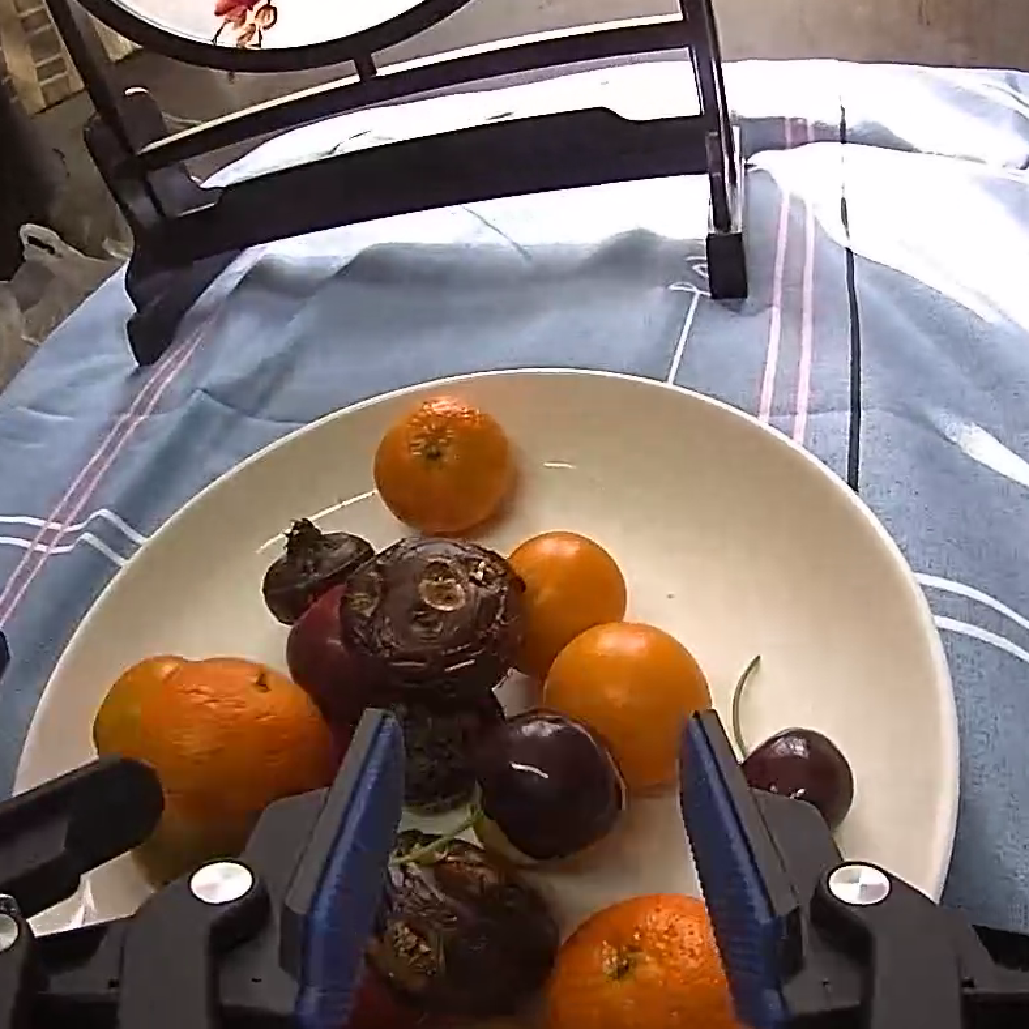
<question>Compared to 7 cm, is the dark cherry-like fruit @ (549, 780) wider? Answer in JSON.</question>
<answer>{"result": false}</answer>
